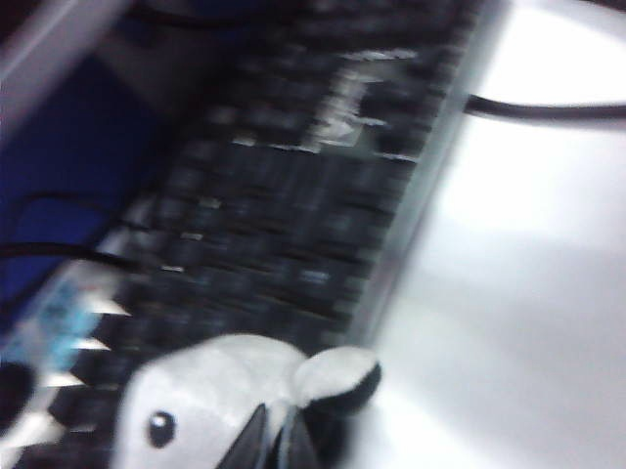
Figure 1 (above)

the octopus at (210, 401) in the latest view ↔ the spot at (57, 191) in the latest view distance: 25.2 cm
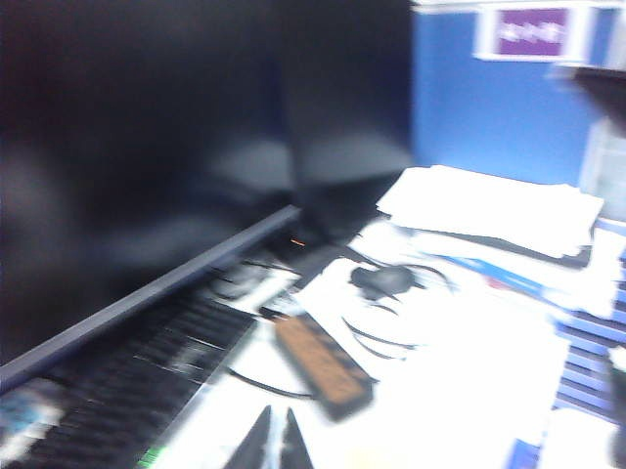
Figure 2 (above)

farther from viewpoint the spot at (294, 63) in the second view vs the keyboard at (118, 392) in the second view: the spot at (294, 63) in the second view
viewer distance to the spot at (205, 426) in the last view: 56.4 cm
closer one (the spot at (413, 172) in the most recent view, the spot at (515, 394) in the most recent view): the spot at (515, 394) in the most recent view
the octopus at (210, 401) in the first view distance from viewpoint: 11.3 cm
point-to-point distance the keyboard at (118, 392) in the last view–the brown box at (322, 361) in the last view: 26.1 cm
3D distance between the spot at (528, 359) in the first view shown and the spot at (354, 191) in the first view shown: 8.9 cm
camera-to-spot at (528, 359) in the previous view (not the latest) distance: 15.6 cm
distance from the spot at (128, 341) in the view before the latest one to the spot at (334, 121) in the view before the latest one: 14.2 cm
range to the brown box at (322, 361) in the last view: 60.6 cm
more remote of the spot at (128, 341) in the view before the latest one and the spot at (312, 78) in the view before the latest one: the spot at (312, 78) in the view before the latest one
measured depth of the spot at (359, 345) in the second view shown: 67.3 cm
